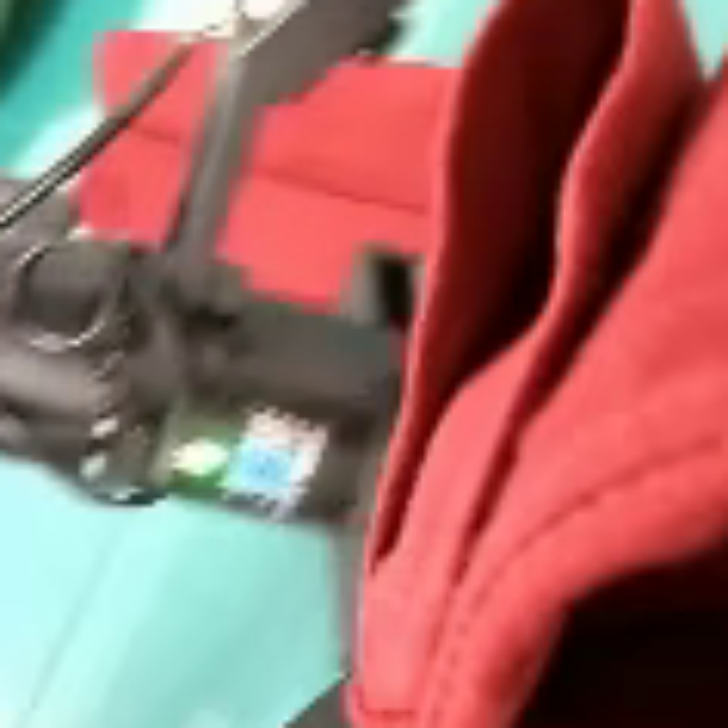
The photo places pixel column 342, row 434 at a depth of 34.3 centimetres.
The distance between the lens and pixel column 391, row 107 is 47.4 centimetres.
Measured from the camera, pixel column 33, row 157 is 66.1 centimetres away.
